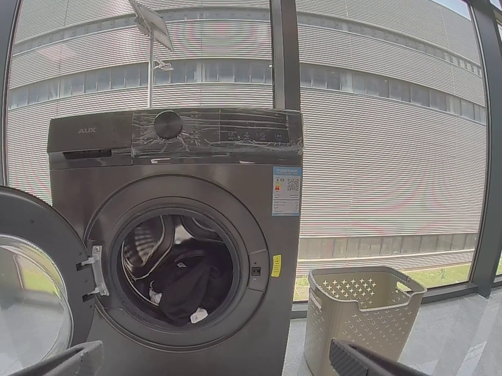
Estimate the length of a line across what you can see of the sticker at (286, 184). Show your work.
Real size ≈ 10.8 cm
Edge pixels: (285, 215), (288, 167)
Size in pixels = √((288 - 285)² + (215 - 167)²) = 48 px
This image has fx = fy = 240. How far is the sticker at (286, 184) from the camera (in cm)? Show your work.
Distance from the camera = focal length × real size / size in pixels = 240 × 10.8 / 48 = 54.0 cm
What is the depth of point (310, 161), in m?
1.005
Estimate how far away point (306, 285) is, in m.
1.105
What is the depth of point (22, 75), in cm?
98.2
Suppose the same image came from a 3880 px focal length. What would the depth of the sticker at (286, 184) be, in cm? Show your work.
Distance from the camera = focal length × real size / size in pixels = 3880 × 10.8 / 48 = 873.0 cm
